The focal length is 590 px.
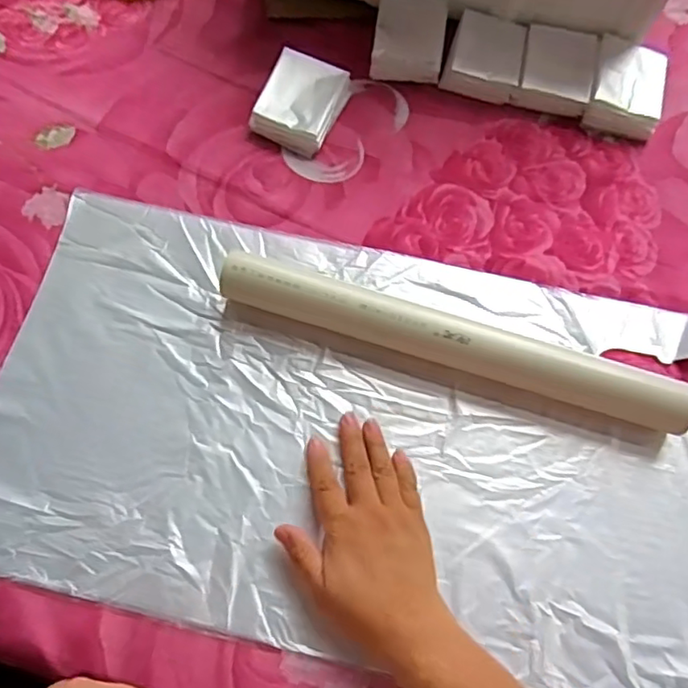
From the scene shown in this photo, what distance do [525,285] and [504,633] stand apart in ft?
0.87

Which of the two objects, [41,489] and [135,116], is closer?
[41,489]

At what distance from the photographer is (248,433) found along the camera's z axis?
0.44 m

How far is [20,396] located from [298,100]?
1.122 ft

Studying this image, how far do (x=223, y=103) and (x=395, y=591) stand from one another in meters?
0.44

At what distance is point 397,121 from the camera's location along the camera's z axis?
0.55 meters

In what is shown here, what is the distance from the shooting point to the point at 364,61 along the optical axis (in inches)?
22.26

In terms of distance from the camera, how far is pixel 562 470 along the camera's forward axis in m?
0.43

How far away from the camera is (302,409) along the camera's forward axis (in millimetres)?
447

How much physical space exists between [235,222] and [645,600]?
1.391 ft

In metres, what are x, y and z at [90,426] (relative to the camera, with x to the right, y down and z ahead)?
(-0.191, 0.062, 0.437)

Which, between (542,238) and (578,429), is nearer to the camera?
(578,429)

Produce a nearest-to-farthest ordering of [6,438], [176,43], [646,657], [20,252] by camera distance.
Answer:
[646,657] → [6,438] → [20,252] → [176,43]

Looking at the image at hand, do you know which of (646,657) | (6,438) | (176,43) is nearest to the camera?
(646,657)

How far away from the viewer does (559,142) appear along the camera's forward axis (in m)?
0.55

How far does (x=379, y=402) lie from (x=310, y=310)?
88 millimetres

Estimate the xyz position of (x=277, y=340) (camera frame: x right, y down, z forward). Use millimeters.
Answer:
(-54, -2, 468)

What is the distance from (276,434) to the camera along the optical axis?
0.44 metres

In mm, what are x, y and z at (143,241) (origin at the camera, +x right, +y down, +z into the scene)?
(-170, -86, 500)

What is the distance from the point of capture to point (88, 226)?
50.1 cm

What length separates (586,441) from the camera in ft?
1.46

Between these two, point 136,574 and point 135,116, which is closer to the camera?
point 136,574

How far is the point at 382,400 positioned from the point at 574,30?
1.330 ft
